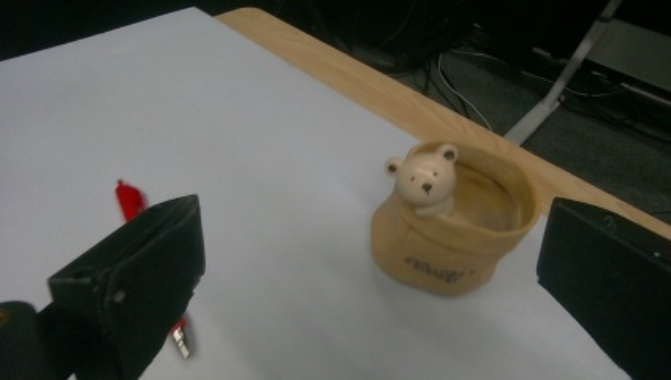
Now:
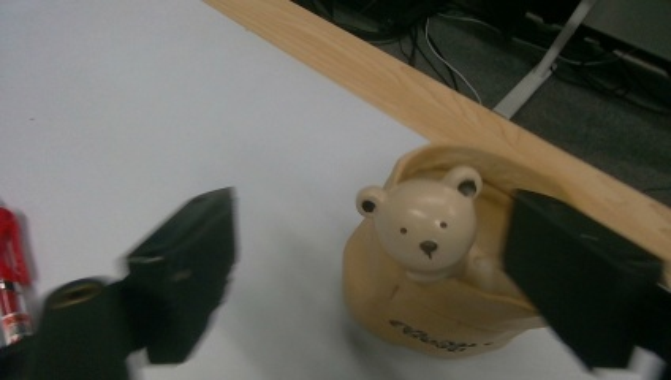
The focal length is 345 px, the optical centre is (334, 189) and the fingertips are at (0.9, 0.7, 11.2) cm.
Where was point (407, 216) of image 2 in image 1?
[415, 171]
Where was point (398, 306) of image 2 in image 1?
[410, 243]
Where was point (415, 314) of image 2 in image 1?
[421, 247]
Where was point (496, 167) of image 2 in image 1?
[477, 156]
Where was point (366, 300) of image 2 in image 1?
[388, 246]
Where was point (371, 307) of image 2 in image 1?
[391, 251]
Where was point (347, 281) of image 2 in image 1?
[374, 241]
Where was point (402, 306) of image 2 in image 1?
[413, 242]
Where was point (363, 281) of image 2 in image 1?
[385, 234]
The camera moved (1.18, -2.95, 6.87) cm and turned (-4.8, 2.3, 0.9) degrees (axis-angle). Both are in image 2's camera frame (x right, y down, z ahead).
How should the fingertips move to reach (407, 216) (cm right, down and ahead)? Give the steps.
In image 1: (415, 171)
Lens distortion: small
With the camera's turn undone = (415, 171) rotated by (4.8, -2.3, -0.9) degrees = (401, 141)
Disparity in y = 141 - 216 = -75 px
Pixels from centre = 141 - 189 = -48 px
Depth = (focal length * move down - pixels from centre * move ahead) / disparity = (345 * (-2.95) - (-48) * 6.87) / (-75) = (-1017.75 - (-329.76)) / (-75) = -687.99 / (-75) = 9.2 cm
Right of the camera = (x - centre x) * depth / focal length = (407 - 334) * 9.2 / 345 = 1.9 cm
Down from the camera = (y - centre y) * depth / focal length = (216 - 189) * 9.2 / 345 = 0.7 cm
Offset = (right, down, depth) - fingertips = (1.9, 0.7, 9.2) - (0.9, 0.7, 11.2) = (1.0, 0.0, -2.0) cm
Between the fingers? yes
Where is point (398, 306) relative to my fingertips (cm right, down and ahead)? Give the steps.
In image 1: (410, 243)
Lens distortion: small
With the camera's turn undone = (410, 243) rotated by (4.8, -2.3, -0.9) degrees = (396, 212)
Disparity in y = 212 - 306 = -94 px
Pixels from centre = 212 - 189 = 23 px
Depth = (focal length * move down - pixels from centre * move ahead) / disparity = (345 * (-2.95) - 23 * 6.87) / (-94) = (-1017.75 - 158.01) / (-94) = -1175.76 / (-94) = 12.5 cm
Right of the camera = (x - centre x) * depth / focal length = (398 - 334) * 12.5 / 345 = 2.3 cm
Down from the camera = (y - centre y) * depth / focal length = (306 - 189) * 12.5 / 345 = 4.2 cm
Offset = (right, down, depth) - fingertips = (2.3, 4.2, 12.5) - (0.9, 0.7, 11.2) = (1.4, 3.5, 1.3) cm
Between the fingers? no
